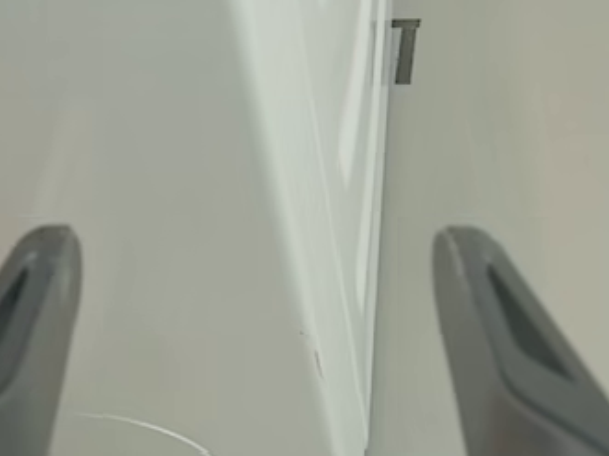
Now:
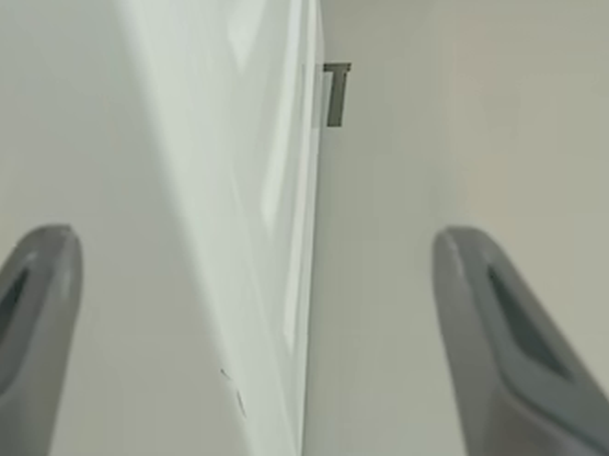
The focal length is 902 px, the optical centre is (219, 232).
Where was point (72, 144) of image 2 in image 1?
[149, 74]
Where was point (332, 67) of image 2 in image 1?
[400, 22]
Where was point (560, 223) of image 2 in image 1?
out of view
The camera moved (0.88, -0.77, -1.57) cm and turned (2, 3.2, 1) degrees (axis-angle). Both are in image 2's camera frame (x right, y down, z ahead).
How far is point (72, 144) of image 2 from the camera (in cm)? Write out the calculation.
Match in image 1: (149, 74)
Lens distortion: small
With the camera's turn undone = (149, 74) rotated by (-2, -3.2, -1) degrees = (96, 107)
Disparity in y = 107 − 144 = -37 px
Pixels from centre = 107 − 232 = -125 px
Depth = (focal length × move down − pixels from centre × move ahead) / disparity = (902 × (-0.77) − (-125) × (-1.57)) / (-37) = (-694.54 − 196.25) / (-37) = -890.79 / (-37) = 24.1 cm
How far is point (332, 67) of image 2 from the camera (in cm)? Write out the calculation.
Match in image 1: (400, 22)
Lens distortion: small
With the camera's turn undone = (400, 22) rotated by (-2, -3.2, -1) degrees = (344, 54)
Disparity in y = 54 − 67 = -13 px
Pixels from centre = 54 − 232 = -178 px
Depth = (focal length × move down − pixels from centre × move ahead) / disparity = (902 × (-0.77) − (-178) × (-1.57)) / (-13) = (-694.54 − 279.46) / (-13) = -974 / (-13) = 74.9 cm
